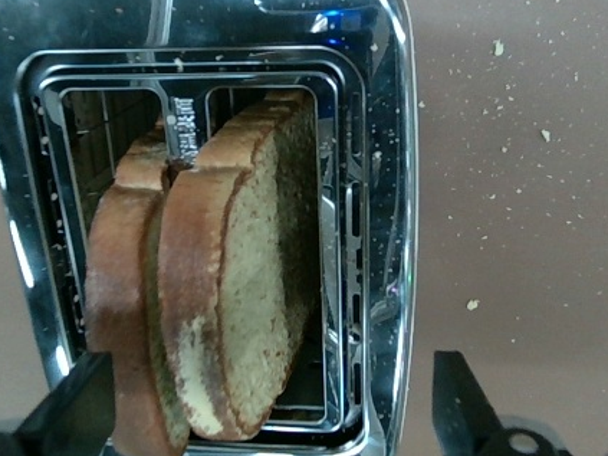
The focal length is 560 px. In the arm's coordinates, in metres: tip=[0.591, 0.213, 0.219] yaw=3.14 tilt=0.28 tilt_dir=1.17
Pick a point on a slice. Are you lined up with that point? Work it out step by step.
Slice: pixel (121, 285)
Going straight down, the gripper lands at: (298, 266)
Offset right in the picture ~ -0.045 m
Offset up in the picture ~ 0.025 m (measured parallel to the ground, though from here the point appears below the landing spot)
Picture right, in the arm's axes = (cos(yaw), sin(yaw)) = (cos(3.14), sin(3.14)) = (-1.000, 0.002)
Picture up, in the arm's axes = (-sin(yaw), cos(yaw)) = (-0.002, -1.000)
Move = offset right * picture right + offset up * picture up = -0.045 * (-1.000, 0.002) + 0.025 * (-0.002, -1.000) = (0.045, -0.025) m
Target = tip + move = (0.591, 0.213) + (0.045, -0.025) = (0.636, 0.188) m
Length of the move = sqrt(0.045**2 + (-0.025)**2) = 0.051 m
Lined up (within 0.02 m)? 0.051 >= 0.02, so no
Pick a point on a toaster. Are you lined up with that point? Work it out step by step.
Toaster: pixel (137, 15)
Going straight down, the gripper lands at: (298, 266)
Offset right in the picture ~ -0.047 m
Offset up in the picture ~ 0.097 m
Picture right, in the arm's axes = (cos(yaw), sin(yaw)) = (cos(3.14), sin(3.14)) = (-1.000, 0.002)
Picture up, in the arm's axes = (-sin(yaw), cos(yaw)) = (-0.002, -1.000)
Move = offset right * picture right + offset up * picture up = -0.047 * (-1.000, 0.002) + 0.097 * (-0.002, -1.000) = (0.047, -0.097) m
Target = tip + move = (0.591, 0.213) + (0.047, -0.097) = (0.638, 0.116) m
Length of the move = sqrt(0.047**2 + (-0.097)**2) = 0.108 m
Lined up (within 0.02 m)? 0.108 >= 0.02, so no
